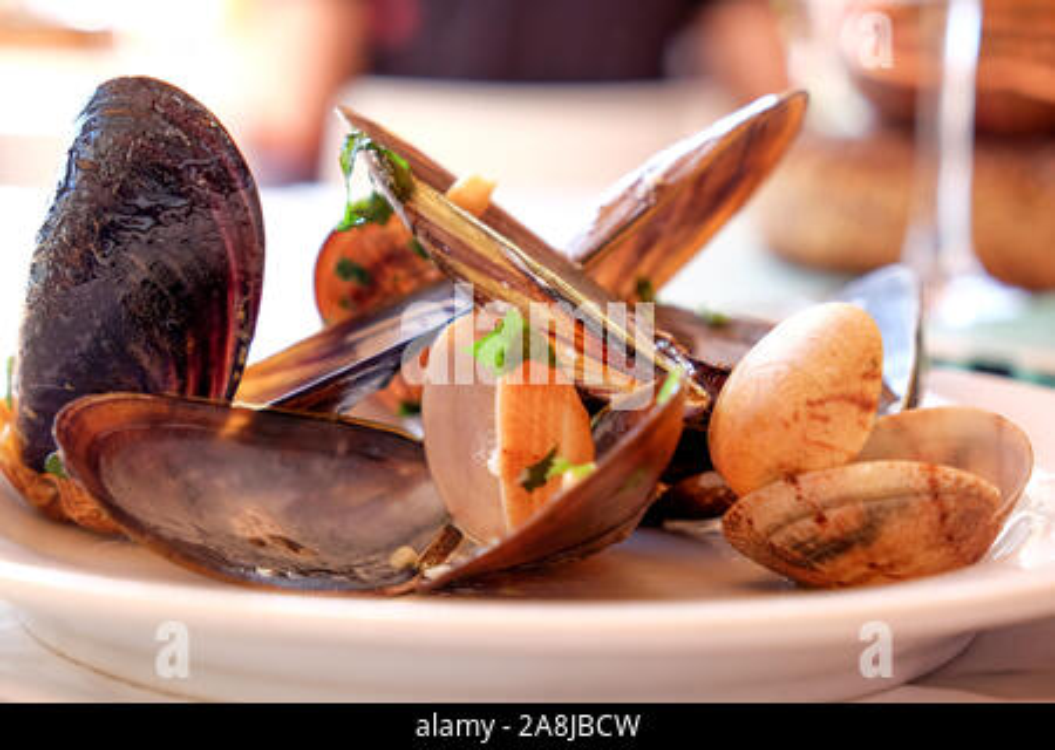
### Tell me the distance between the camera and the open mussel shell at pixel (259, 488). Report lengths in m.
0.306

### Say the depth of the closed clam shell at pixel (866, 523). Report lengths in m.
0.287

### Would you say the spot at (795, 399) lies more than 0.5 meters from where the camera is? (Y/N)
N

### I want to know how far the green parsley garnish at pixel (376, 200) is from the camera. Report lengths in m.
0.329

